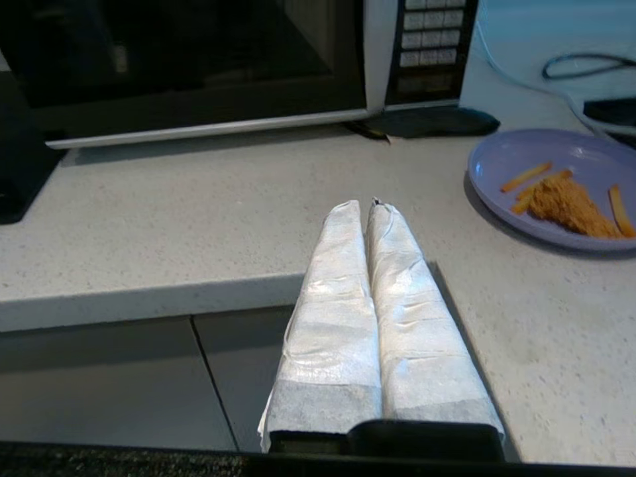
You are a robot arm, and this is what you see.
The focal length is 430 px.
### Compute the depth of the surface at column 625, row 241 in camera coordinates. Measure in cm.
34.6

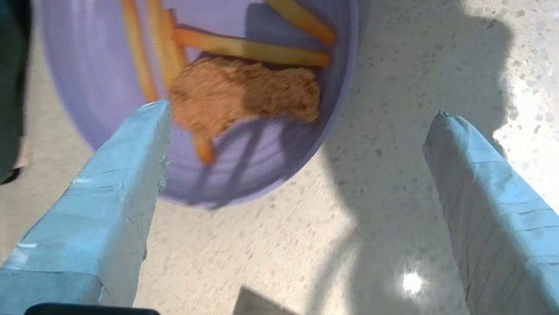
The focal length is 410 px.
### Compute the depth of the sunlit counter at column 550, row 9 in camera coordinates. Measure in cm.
18.7

